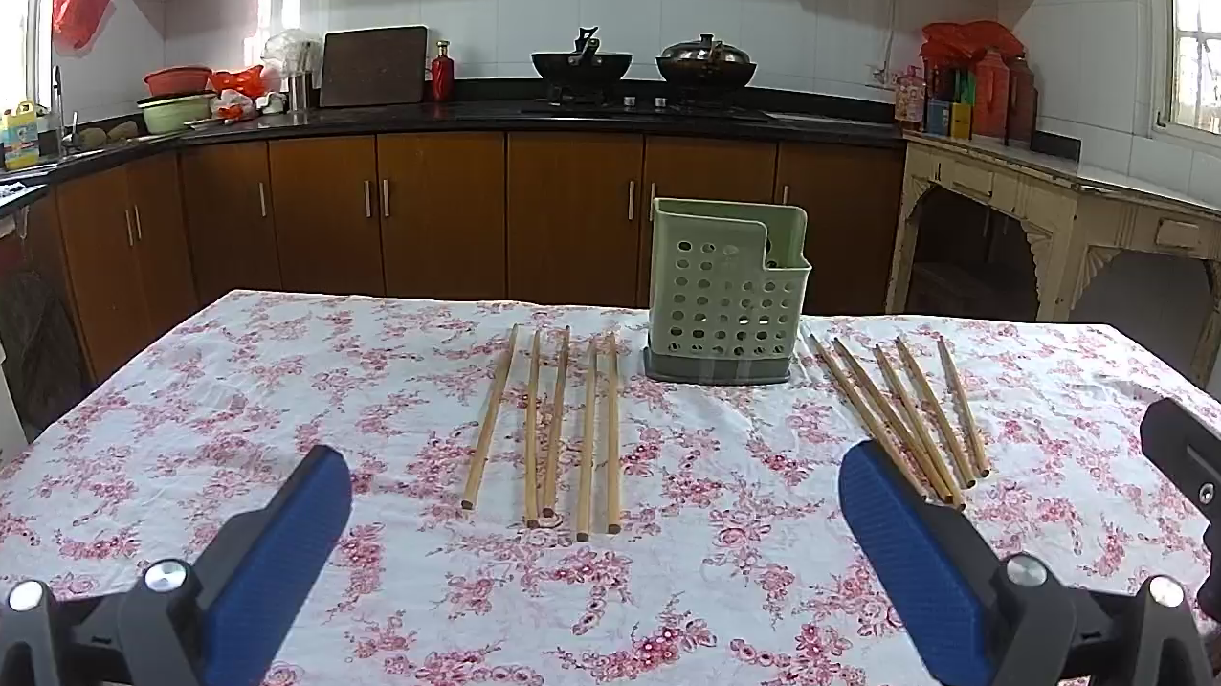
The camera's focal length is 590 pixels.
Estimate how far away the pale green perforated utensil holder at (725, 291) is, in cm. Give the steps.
Real size ≈ 12.8 cm
Edges: (650, 289), (804, 296)
Apparent size = √((804 - 650)² + (296 - 289)²) = 154 px
Depth = focal length × real size / apparent size = 590 × 12.8 / 154 = 49.0 cm
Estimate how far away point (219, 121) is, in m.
1.790
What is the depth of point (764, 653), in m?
0.233
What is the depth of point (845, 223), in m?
1.630
